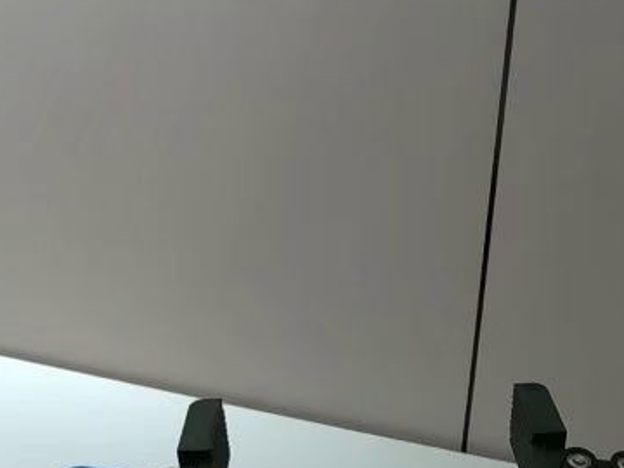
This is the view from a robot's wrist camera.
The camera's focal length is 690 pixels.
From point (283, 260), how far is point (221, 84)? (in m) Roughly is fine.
~0.15 m

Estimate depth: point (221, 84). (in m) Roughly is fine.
~0.53 m

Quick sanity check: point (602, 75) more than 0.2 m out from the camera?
Yes

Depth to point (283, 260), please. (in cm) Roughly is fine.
~57 cm

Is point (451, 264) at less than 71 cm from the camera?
Yes

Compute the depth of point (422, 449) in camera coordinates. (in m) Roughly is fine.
~0.57 m

